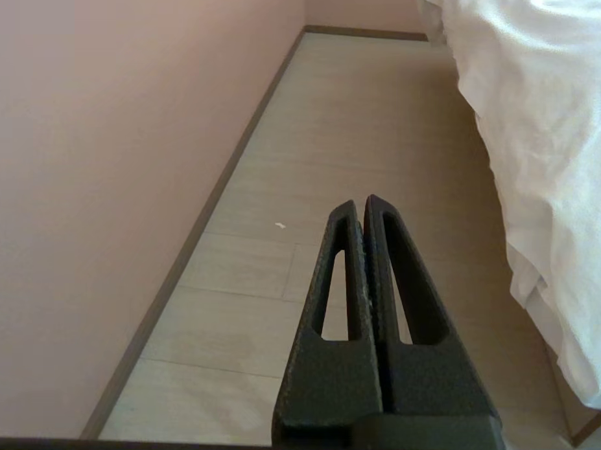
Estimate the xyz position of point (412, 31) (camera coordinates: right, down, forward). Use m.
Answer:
(0.599, -1.029, 2.210)

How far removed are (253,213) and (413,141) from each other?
0.633 m

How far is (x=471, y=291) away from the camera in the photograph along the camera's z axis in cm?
99.6

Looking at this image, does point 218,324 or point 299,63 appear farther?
point 299,63

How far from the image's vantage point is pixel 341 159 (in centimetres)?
136.7

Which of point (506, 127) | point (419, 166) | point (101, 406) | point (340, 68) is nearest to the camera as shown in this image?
point (506, 127)

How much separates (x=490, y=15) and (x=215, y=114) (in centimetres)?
71.5

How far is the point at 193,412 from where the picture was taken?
80.3 cm

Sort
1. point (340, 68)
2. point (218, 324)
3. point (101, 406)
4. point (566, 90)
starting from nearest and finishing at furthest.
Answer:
point (566, 90), point (101, 406), point (218, 324), point (340, 68)

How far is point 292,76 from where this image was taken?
70.47 inches

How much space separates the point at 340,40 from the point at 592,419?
1894 mm

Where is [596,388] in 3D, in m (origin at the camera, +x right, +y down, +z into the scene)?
(0.296, 0.164, 0.397)

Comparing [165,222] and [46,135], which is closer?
[46,135]

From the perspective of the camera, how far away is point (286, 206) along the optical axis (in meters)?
1.209

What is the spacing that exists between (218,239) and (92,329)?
0.433 m

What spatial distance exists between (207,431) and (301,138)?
979mm

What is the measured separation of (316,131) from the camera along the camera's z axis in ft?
4.871

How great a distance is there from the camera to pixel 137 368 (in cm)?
87.2

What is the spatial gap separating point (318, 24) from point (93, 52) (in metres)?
1.848

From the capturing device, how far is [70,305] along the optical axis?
2.185 feet

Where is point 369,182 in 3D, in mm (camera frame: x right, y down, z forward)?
(216, -129, 1286)

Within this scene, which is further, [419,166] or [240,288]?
[419,166]

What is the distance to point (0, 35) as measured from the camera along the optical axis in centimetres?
49.4
